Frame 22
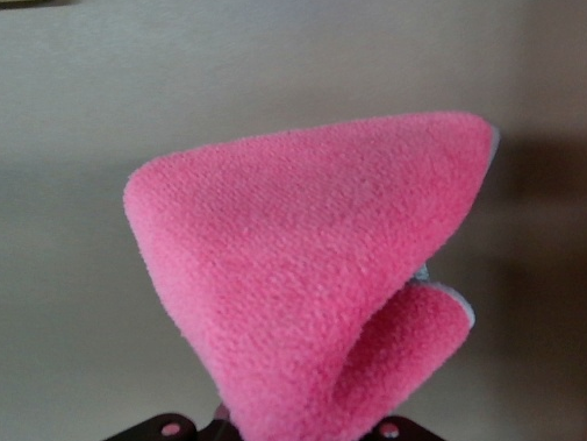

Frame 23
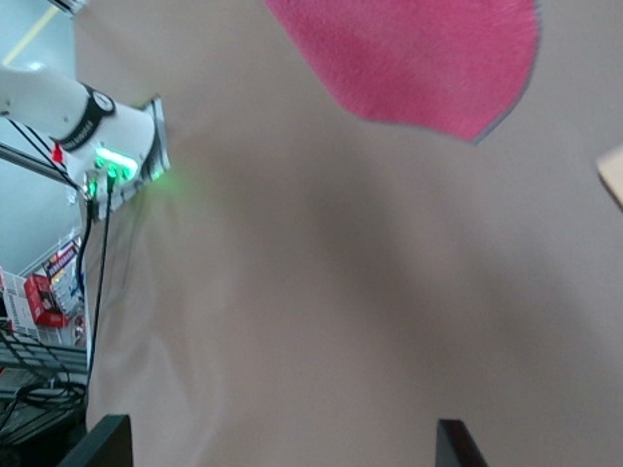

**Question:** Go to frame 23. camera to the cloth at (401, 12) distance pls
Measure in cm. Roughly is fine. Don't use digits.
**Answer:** Fourteen centimetres

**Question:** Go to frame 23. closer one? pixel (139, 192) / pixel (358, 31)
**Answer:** Pixel (358, 31)

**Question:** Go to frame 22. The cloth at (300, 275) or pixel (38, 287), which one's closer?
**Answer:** The cloth at (300, 275)

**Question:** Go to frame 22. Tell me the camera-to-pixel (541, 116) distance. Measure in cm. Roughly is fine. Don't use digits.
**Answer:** Nineteen centimetres

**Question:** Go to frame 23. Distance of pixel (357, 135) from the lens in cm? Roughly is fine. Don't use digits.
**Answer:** Seventy-five centimetres

